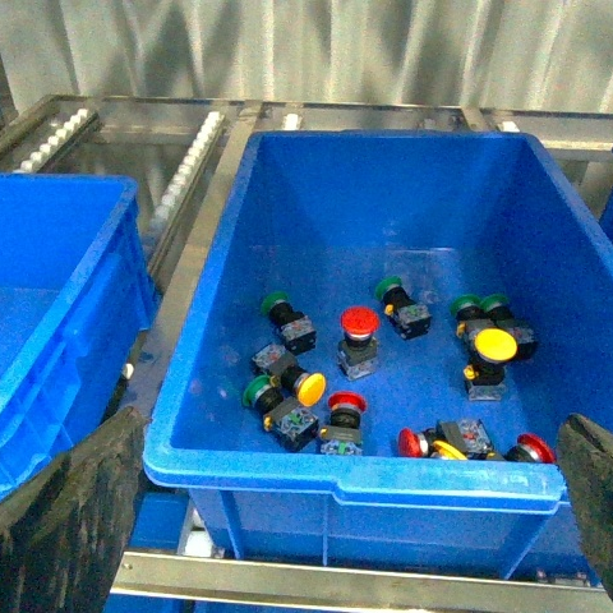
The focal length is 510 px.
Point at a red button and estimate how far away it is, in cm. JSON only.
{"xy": [358, 321], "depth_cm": 51.8}
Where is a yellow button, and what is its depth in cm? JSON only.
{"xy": [494, 346], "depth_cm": 50.7}
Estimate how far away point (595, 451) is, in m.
0.087
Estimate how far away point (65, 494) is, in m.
0.074
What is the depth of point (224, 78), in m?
1.061
